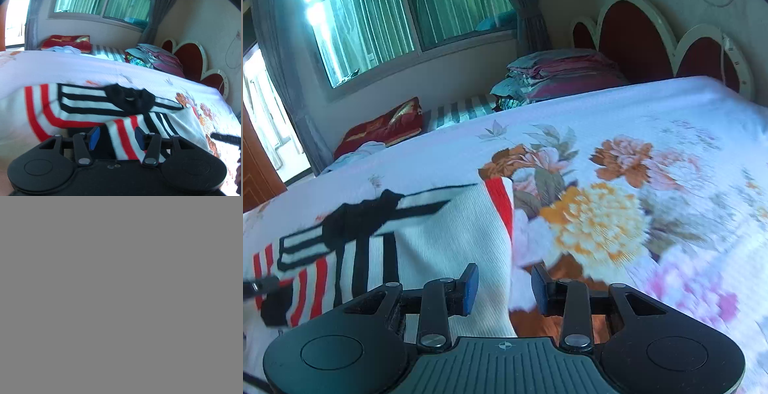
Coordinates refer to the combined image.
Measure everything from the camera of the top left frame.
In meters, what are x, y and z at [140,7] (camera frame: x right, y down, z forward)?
(0.421, -1.780, 1.497)

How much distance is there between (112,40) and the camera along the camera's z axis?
1.577 meters

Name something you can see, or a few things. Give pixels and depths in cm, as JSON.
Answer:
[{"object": "sweater", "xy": [84, 105], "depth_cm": 23.5}]

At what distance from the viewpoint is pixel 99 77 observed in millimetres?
336

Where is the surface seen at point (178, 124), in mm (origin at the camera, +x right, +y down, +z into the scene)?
(162, 61, 266)

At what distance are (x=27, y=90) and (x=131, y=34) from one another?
1817mm

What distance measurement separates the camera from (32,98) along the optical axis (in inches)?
7.13

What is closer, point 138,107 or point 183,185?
point 183,185

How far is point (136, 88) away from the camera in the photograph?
35.3 cm

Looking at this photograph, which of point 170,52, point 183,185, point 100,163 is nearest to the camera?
point 183,185

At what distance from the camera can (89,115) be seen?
0.222 metres

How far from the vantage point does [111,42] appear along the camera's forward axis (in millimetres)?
1599

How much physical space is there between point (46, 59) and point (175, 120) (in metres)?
0.473

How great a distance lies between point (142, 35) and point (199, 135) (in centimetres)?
181.4

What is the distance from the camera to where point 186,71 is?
1.242 metres

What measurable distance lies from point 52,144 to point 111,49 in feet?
5.517

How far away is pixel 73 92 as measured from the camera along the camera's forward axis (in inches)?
9.77
